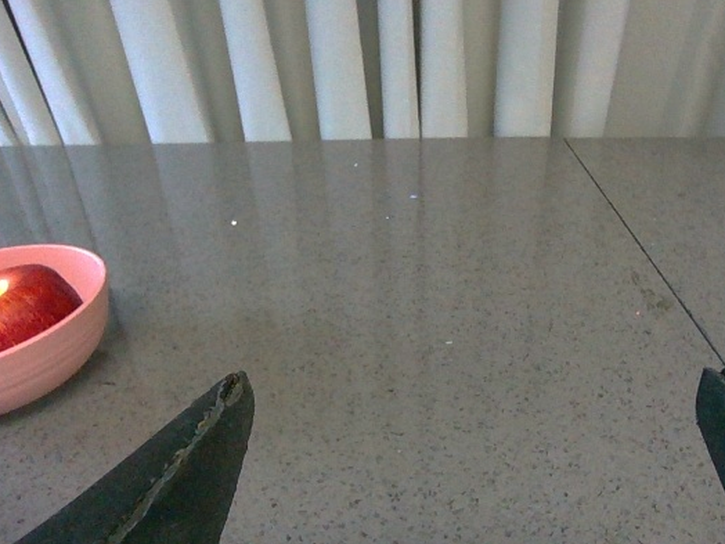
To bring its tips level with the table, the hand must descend 158 millimeters.
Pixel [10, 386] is 37 millimeters above the table.
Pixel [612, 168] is 0 millimeters above the table.
